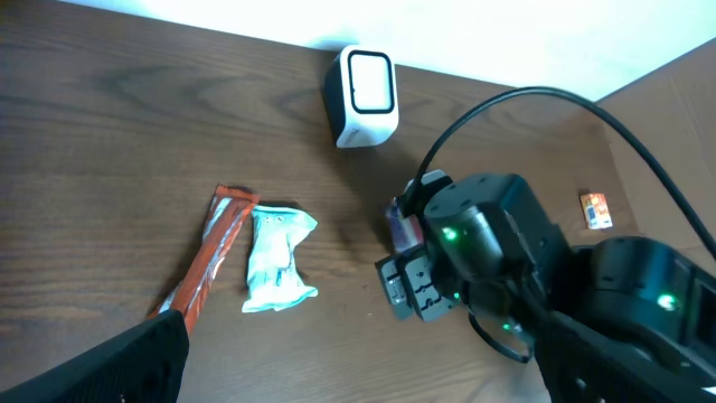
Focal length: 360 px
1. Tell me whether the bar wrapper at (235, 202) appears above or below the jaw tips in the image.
above
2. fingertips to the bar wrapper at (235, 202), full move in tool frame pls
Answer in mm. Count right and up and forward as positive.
-143, -110, 301
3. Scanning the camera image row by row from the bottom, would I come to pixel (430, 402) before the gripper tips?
yes
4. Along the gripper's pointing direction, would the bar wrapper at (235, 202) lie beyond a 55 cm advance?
no
